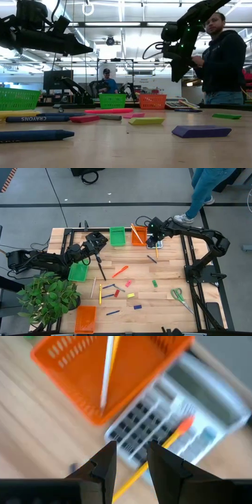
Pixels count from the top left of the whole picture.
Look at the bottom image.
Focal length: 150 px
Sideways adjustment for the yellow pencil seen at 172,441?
Right by 5.7 centimeters.

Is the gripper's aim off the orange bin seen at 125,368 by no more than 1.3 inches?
Nope.

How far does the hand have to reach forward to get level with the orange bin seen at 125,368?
13.3 centimeters.

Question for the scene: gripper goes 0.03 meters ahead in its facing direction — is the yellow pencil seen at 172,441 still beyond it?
Yep.

